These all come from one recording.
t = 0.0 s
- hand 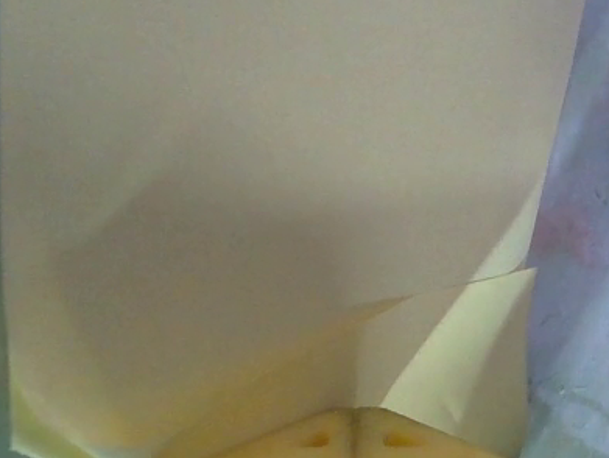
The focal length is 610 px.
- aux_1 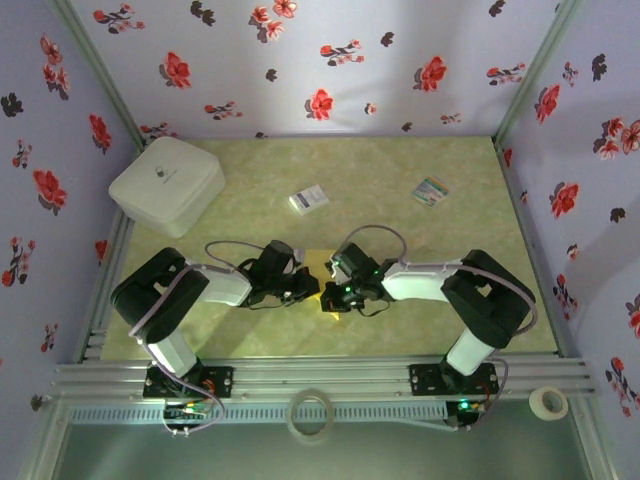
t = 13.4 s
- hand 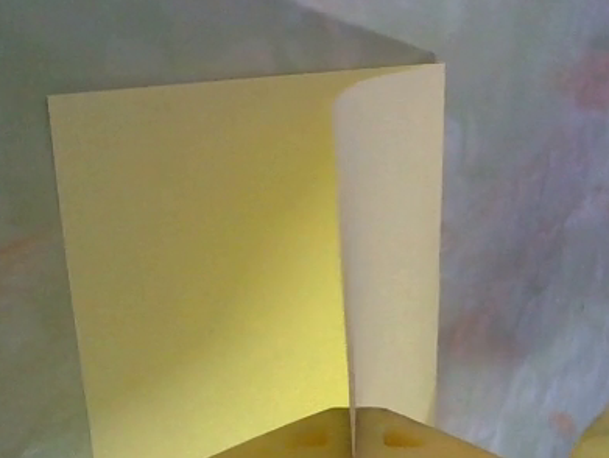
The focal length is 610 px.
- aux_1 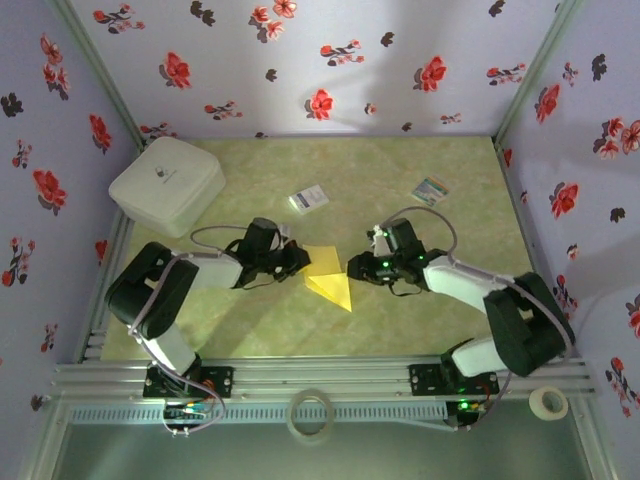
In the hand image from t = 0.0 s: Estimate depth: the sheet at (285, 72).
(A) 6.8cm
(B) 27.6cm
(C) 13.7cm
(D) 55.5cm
A
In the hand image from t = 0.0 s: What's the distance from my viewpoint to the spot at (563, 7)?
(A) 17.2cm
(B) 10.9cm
B
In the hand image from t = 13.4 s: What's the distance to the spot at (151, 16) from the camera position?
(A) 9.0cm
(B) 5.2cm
A
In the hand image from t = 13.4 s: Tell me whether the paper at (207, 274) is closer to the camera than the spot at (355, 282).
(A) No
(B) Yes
B
